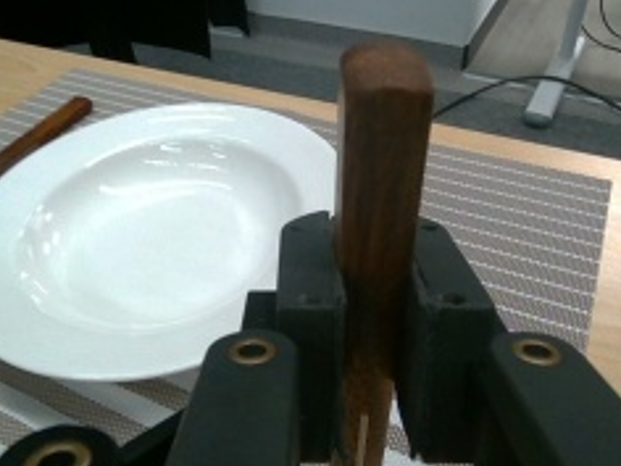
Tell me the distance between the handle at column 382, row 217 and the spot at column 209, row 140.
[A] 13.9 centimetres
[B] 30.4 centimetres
[B]
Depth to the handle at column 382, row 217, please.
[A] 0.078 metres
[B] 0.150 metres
[A]
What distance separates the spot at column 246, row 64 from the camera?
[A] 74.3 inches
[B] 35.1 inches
[A]
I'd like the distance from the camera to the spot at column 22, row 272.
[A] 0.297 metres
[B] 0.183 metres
[A]
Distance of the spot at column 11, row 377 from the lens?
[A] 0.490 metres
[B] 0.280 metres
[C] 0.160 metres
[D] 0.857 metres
[B]
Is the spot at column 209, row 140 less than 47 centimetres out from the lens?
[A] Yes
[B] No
[A]
